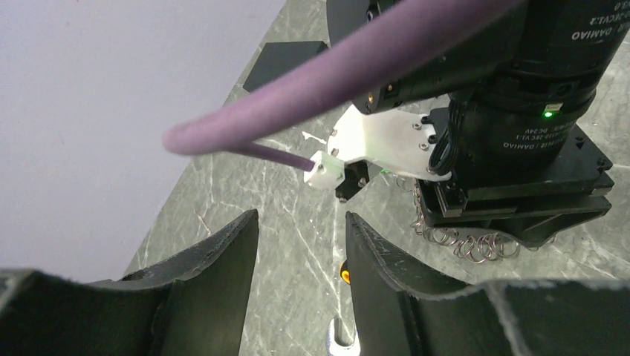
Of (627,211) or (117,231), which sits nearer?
(627,211)

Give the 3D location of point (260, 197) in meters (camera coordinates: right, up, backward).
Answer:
(-0.084, -0.027, -0.499)

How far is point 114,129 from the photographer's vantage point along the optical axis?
1.904 feet

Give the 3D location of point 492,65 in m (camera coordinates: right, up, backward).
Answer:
(0.066, 0.043, -0.118)

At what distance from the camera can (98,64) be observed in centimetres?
52.8

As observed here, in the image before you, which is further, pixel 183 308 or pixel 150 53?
pixel 150 53

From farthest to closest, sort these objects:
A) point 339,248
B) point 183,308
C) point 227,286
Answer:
point 339,248
point 227,286
point 183,308

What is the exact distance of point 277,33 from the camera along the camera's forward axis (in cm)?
64.9

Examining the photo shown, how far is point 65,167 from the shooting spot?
1.831 feet

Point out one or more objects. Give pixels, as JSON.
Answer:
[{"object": "purple cable", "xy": [334, 81]}]

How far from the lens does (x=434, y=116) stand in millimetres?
208

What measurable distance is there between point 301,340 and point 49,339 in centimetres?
36.8

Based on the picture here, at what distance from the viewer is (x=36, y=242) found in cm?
57.6

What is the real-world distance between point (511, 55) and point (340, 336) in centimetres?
30.8

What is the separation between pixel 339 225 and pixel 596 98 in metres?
0.273

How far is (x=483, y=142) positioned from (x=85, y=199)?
0.676 m

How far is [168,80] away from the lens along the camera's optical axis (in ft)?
1.983

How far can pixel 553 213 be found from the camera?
0.605 feet
